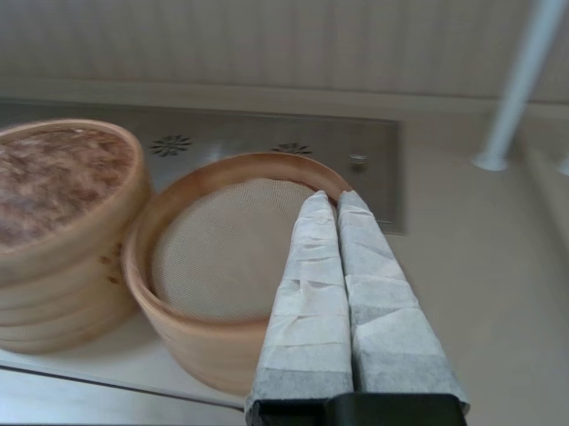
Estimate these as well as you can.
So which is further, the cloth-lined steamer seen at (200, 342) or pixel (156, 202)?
pixel (156, 202)
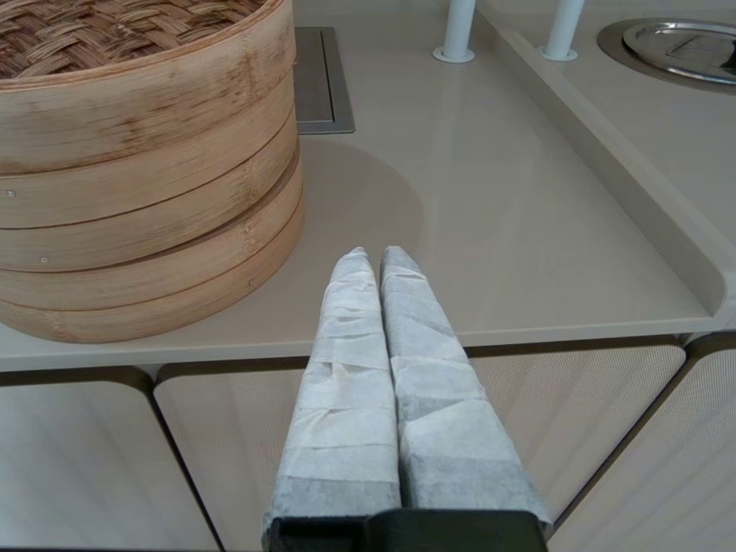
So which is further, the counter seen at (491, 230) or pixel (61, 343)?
counter seen at (491, 230)
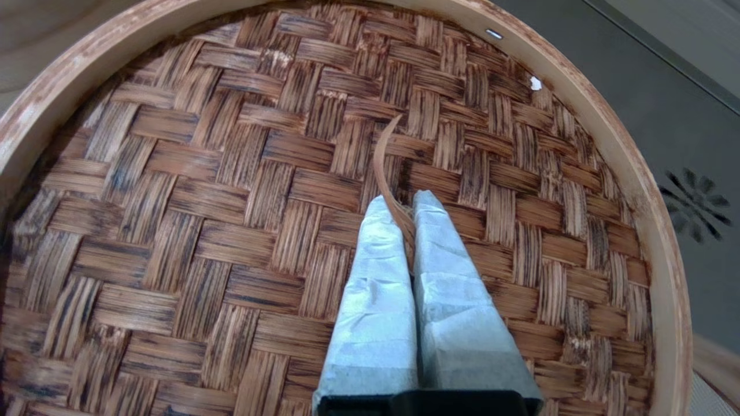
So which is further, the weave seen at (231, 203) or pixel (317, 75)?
pixel (317, 75)
